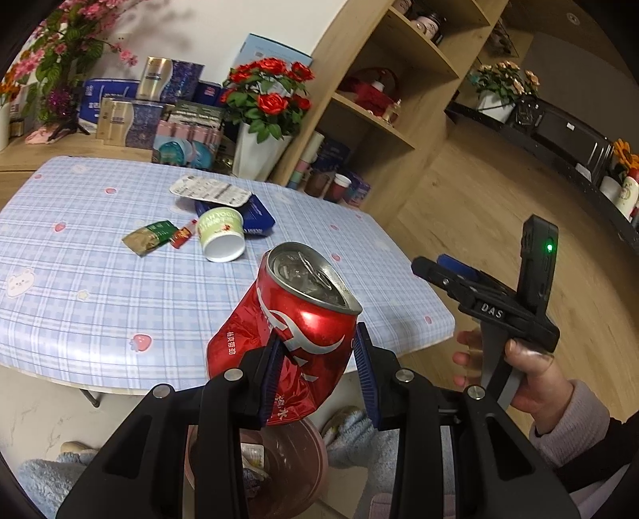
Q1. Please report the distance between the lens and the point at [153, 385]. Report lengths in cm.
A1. 21.4 cm

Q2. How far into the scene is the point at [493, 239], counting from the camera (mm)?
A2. 670 mm

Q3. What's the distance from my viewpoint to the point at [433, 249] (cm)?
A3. 87.2 cm

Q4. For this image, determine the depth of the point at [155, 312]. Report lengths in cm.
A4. 27.2 cm

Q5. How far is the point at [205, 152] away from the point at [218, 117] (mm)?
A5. 183 mm

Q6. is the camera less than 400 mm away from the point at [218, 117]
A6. no

